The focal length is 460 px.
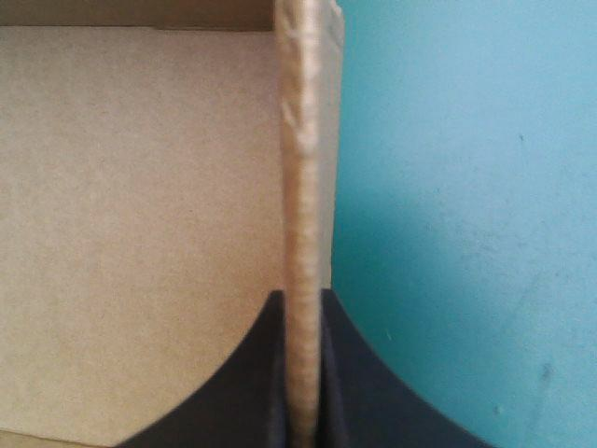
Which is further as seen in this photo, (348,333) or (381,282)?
(381,282)

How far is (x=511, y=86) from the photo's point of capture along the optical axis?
1.033 ft

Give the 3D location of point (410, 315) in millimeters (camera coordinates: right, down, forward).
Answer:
(77, 77, 314)

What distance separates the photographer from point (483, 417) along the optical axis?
0.953 feet

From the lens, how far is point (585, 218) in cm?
28.9

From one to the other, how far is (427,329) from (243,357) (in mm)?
251

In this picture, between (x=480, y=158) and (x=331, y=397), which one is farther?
(x=480, y=158)

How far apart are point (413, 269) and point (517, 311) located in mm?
68

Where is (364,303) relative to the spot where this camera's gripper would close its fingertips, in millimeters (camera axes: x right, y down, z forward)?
(46, 40, 203)

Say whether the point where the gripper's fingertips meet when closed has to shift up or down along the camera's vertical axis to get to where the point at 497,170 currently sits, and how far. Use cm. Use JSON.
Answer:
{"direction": "up", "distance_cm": 5.3}

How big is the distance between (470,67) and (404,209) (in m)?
0.110

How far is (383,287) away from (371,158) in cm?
9.4

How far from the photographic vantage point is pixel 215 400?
71 mm

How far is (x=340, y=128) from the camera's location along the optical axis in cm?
35.2

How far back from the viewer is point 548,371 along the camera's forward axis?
0.283 meters

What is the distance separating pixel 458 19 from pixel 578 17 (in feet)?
0.249

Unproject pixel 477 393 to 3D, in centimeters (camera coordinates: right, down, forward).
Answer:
(11.4, 12.1, 29.4)

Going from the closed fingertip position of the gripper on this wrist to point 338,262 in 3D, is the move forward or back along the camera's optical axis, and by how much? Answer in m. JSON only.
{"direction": "forward", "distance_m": 0.214}

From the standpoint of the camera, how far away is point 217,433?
6.1 cm

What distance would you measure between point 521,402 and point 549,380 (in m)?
0.022

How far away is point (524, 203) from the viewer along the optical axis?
302 mm

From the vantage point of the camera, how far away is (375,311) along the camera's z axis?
1.057ft

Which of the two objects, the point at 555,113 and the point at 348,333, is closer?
the point at 348,333

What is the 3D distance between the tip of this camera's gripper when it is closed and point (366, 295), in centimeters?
21.2

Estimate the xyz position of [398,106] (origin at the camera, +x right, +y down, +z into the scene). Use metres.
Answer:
(0.074, -0.070, 0.339)
